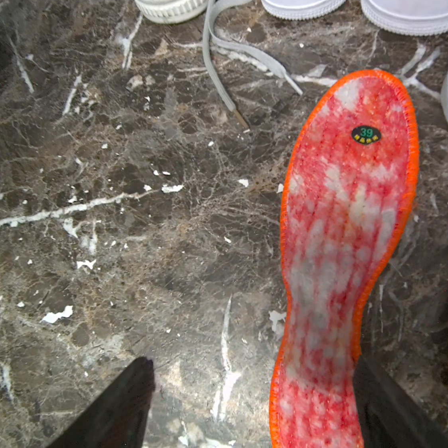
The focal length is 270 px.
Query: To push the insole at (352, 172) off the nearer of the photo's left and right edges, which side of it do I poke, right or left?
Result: left
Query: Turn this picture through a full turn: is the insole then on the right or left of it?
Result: right
